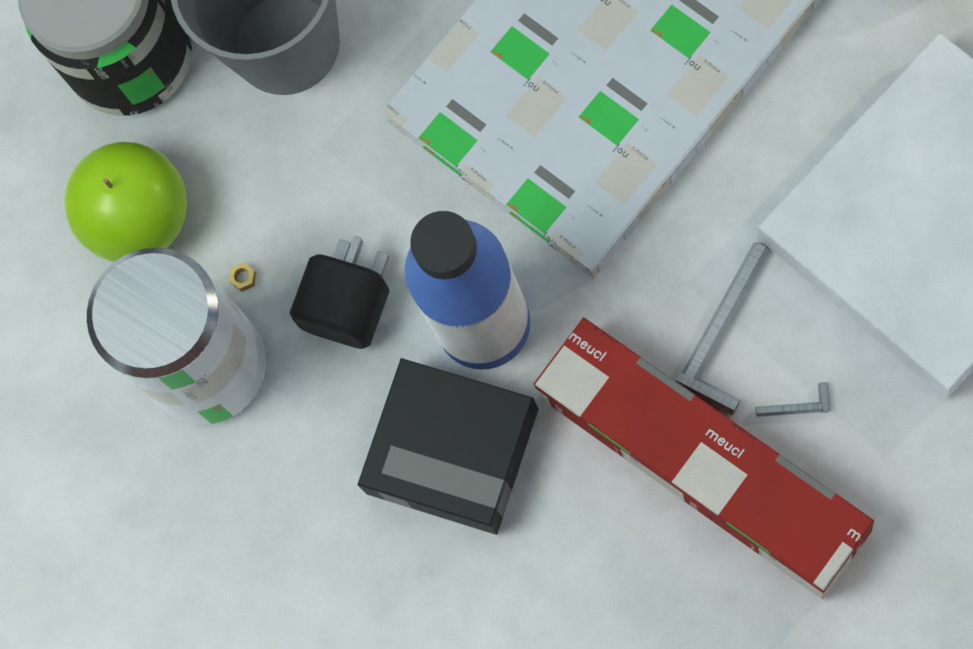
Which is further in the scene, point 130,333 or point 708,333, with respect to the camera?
point 708,333

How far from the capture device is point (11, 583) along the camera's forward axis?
127.3 cm

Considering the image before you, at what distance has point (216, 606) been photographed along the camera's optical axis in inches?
49.46

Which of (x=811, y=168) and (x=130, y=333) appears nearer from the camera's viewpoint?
(x=130, y=333)

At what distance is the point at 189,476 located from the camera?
1.275 metres

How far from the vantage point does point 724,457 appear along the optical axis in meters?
1.204

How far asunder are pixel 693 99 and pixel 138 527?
372 millimetres

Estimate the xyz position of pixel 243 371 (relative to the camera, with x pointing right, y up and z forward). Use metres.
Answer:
(-0.125, -0.025, 1.239)

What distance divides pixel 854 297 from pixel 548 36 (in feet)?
0.718

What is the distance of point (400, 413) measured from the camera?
48.73 inches

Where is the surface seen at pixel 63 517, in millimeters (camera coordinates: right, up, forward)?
(-225, -103, 1278)

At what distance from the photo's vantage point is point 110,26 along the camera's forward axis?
4.045 ft

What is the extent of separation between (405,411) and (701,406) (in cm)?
15.3

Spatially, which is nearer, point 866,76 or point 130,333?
point 130,333

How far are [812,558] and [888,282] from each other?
0.151 metres

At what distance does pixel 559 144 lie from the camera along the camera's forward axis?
50.26 inches

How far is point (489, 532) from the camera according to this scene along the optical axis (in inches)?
49.04
